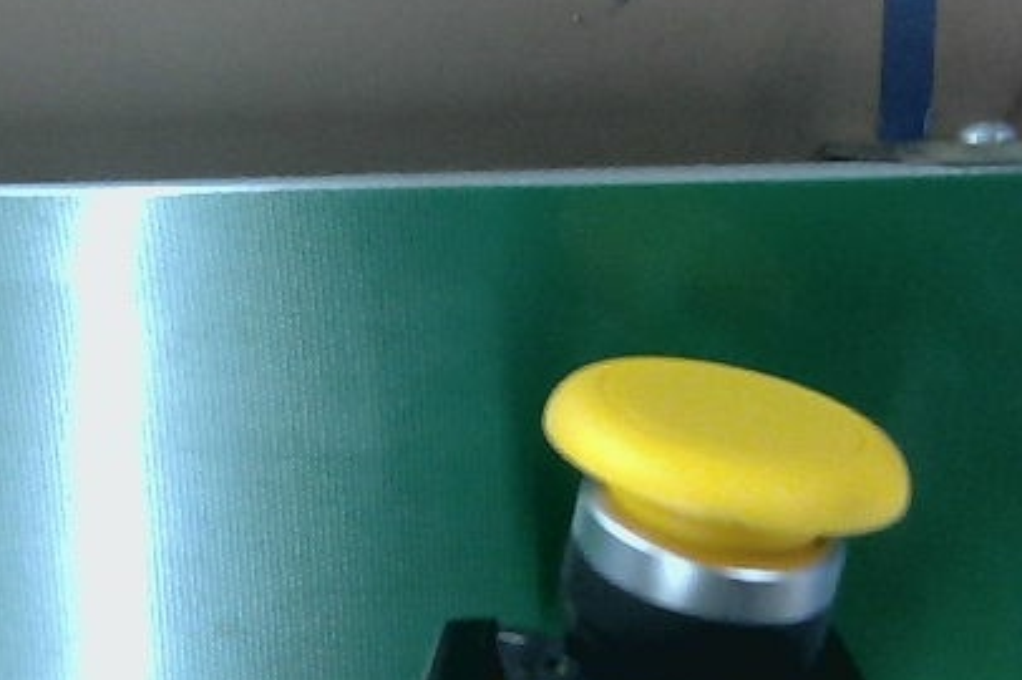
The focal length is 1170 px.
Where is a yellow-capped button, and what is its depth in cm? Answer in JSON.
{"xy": [731, 464], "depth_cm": 13.0}
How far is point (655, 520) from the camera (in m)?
0.135
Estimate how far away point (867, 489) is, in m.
0.133
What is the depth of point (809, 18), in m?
0.229
